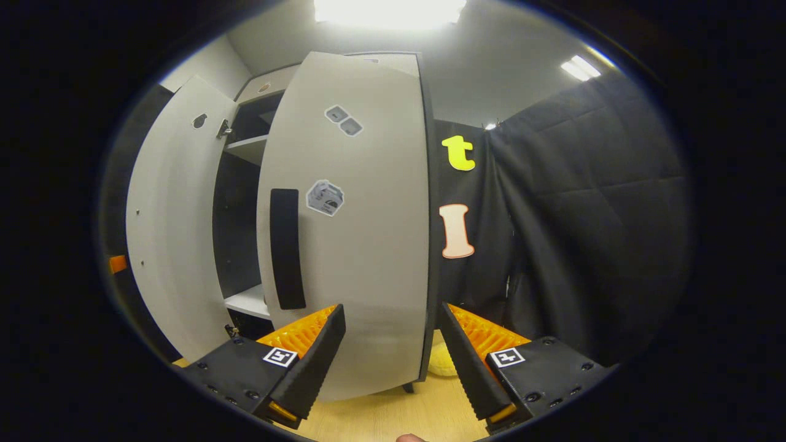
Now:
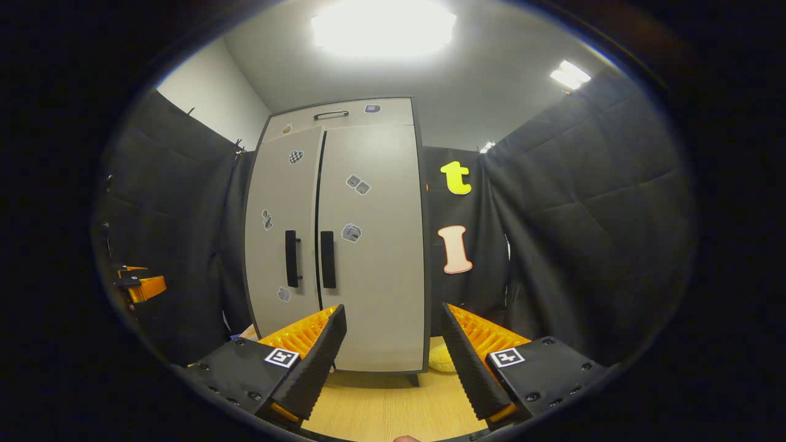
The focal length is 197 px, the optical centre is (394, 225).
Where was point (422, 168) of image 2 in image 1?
[430, 130]
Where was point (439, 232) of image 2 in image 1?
[440, 210]
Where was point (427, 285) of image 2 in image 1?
[431, 280]
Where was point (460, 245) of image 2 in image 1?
[462, 226]
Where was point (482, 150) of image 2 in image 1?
[488, 126]
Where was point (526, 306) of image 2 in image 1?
[530, 299]
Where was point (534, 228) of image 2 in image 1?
[544, 213]
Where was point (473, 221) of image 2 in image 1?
[476, 201]
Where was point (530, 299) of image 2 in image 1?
[535, 292]
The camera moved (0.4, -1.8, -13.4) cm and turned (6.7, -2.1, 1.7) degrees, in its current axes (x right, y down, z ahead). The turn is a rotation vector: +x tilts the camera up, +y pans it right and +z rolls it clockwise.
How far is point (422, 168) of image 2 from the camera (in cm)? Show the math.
Same point in image 1: (430, 130)
Lens distortion: too large to triangulate
Estimated depth ~ 50.5 cm
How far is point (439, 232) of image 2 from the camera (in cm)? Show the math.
Same point in image 1: (440, 210)
Lens distortion: small
Without the rotation = (440, 210) rotated by (-6.7, 2.1, -1.7) degrees = (447, 232)
Shift in x = 447 - 439 = 8 px, too small to triangulate
Estimated depth ~ 120.2 cm
